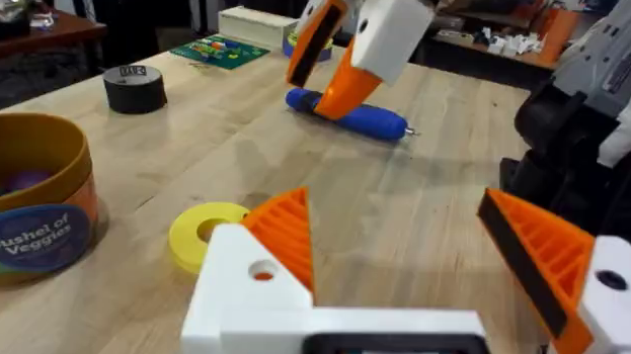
Quick check: how far is pixel (87, 114) from pixel (329, 298), in mm? Answer in JSON.
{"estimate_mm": 465}

is pixel (176, 68) closer than 2000 millimetres to the camera
Answer in JSON.
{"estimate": true}

When you look at this picture and think about how far things are from the camera, which would you say is nearer, pixel (87, 114) or pixel (380, 258)? Answer in JSON.
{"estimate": "pixel (380, 258)"}

I wonder if pixel (129, 326) is further away from the camera than pixel (20, 94). Answer in JSON.
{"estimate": false}

